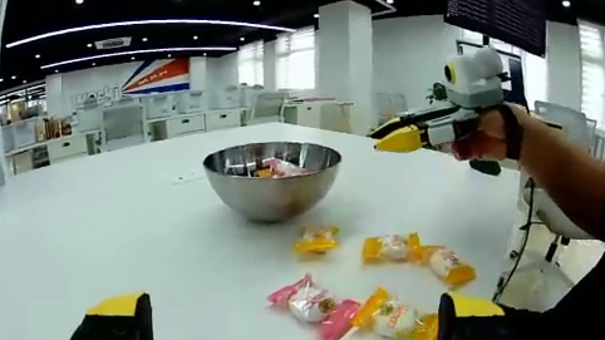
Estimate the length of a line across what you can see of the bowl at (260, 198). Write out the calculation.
True span ≈ 15.6 cm
Opposite edges: (210, 182), (333, 182)
Span in pixels = 333 − 210 = 123 px
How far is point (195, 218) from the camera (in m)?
0.386
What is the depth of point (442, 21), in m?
3.783
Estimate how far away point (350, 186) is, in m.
0.512
